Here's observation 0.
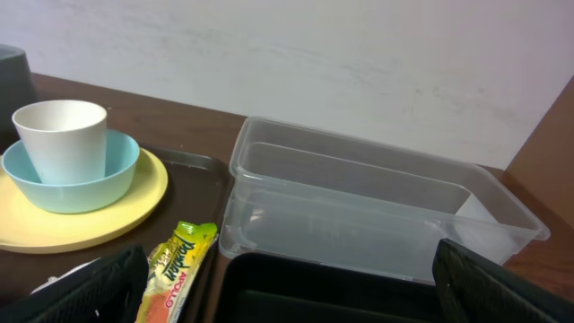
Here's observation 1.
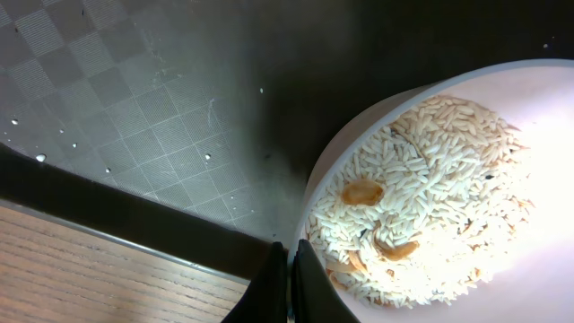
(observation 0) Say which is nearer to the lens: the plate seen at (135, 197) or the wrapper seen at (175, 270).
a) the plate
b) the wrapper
b

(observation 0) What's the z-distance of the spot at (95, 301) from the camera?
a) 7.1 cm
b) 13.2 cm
a

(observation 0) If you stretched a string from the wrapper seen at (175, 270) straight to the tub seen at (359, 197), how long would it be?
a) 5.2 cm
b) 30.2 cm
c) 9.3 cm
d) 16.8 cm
d

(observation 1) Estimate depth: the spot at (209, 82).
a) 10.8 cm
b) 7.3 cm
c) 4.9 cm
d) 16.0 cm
a

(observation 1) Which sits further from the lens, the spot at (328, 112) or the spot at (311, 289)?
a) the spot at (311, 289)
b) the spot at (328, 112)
b

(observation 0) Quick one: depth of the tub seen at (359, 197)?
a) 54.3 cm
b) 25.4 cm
b

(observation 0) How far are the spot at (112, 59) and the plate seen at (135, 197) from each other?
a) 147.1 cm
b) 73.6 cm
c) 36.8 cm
c

